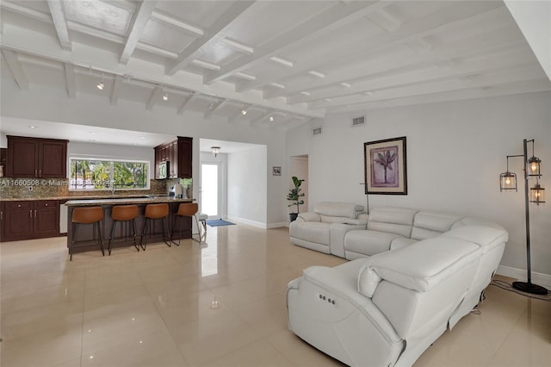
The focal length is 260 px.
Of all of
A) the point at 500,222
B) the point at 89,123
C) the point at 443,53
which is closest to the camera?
the point at 443,53

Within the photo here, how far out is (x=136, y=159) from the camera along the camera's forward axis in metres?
7.71

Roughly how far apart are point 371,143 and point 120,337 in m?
5.23

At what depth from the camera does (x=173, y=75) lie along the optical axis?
4379 millimetres

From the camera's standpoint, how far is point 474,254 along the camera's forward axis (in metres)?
2.01

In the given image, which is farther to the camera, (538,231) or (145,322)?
(538,231)

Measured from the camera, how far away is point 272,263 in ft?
14.6

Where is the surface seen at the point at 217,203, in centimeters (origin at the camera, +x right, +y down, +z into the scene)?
(-209, 73, 946)

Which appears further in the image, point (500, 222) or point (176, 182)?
point (176, 182)

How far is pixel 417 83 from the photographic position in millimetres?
4023

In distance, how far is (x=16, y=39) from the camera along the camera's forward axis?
3156 mm

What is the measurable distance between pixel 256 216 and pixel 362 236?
13.6 ft

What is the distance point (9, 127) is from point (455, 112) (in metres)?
8.36

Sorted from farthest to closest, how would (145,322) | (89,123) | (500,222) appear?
1. (89,123)
2. (500,222)
3. (145,322)

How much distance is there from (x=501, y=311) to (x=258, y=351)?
2.66 m

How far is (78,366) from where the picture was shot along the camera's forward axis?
6.40 ft

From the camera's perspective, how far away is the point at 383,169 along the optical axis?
5406 mm

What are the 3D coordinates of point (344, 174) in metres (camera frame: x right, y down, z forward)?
(1.62, -0.21, 6.16)

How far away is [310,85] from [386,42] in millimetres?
1748

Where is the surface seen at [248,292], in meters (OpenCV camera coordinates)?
(-0.34, 1.35, 3.25)

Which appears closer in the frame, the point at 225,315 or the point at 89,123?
the point at 225,315

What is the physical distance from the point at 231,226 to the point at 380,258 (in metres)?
6.60

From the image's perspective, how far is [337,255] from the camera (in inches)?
191
